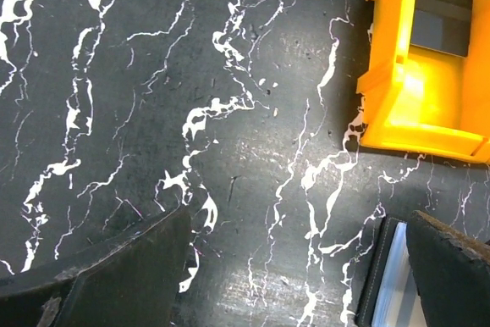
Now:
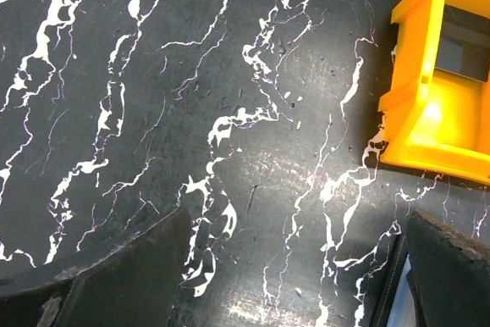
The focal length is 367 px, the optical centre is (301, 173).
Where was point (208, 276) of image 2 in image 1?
[192, 271]
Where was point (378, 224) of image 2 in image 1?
[362, 209]
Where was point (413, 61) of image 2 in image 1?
[389, 40]
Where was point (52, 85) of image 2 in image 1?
[14, 85]
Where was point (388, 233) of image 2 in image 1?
[372, 216]
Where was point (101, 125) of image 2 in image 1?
[70, 125]
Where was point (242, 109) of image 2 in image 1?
[216, 99]
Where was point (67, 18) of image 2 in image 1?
[23, 13]
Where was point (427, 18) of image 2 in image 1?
out of view
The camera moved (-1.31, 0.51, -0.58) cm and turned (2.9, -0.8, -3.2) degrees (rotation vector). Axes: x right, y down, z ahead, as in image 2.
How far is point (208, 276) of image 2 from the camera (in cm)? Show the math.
Same point in image 1: (192, 271)
Lens distortion: small
Corrected for the turn = (192, 271) rotated by (-2.9, 0.8, 3.2) degrees = (190, 285)
Parallax in x = 190 - 208 = -18 px
Pixels from centre = 190 - 301 = -111 px
Depth = (focal length * move right - pixels from centre * move ahead) / parallax = (367 * (-1.31) - (-111) * (-0.58)) / (-18) = (-480.77 - 64.38) / (-18) = -545.15 / (-18) = 30.3 cm
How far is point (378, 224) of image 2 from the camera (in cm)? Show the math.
Same point in image 1: (362, 209)
Lens distortion: small
Corrected for the turn = (362, 209) rotated by (-2.9, 0.8, 3.2) degrees = (365, 231)
Parallax in x = 365 - 378 = -13 px
Pixels from centre = 365 - 301 = 64 px
Depth = (focal length * move right - pixels from centre * move ahead) / parallax = (367 * (-1.31) - 64 * (-0.58)) / (-13) = (-480.77 - (-37.12)) / (-13) = -443.65 / (-13) = 34.1 cm
